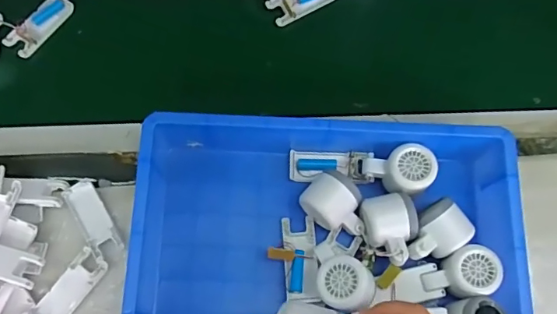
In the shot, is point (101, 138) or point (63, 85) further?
point (63, 85)

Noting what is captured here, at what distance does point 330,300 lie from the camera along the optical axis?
1.621 ft

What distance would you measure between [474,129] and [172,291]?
0.402 metres

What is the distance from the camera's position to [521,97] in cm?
68.4

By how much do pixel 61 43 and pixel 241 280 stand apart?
1.441ft

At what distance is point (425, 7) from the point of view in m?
0.777

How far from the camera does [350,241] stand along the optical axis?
57.1cm

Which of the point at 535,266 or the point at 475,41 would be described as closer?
the point at 535,266

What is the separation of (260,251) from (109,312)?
0.195 meters

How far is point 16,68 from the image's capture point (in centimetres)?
68.5

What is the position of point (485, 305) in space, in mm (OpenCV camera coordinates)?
(222, 161, 502)

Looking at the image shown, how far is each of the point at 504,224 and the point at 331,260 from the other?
20.3 centimetres

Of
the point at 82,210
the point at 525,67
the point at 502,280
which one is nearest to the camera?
the point at 502,280

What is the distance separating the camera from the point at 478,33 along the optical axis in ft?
2.407

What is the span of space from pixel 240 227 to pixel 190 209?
0.067m

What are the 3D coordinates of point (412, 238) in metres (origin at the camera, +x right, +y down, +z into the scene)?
(0.154, 0.096, 0.543)

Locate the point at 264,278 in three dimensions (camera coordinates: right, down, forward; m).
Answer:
(-0.017, 0.146, 0.554)

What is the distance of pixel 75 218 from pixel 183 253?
0.143 meters

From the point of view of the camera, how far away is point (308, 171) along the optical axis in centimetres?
59.6

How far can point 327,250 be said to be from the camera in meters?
0.541

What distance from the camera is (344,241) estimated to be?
1.878ft

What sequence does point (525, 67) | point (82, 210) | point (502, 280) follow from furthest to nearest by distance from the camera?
point (525, 67) → point (82, 210) → point (502, 280)
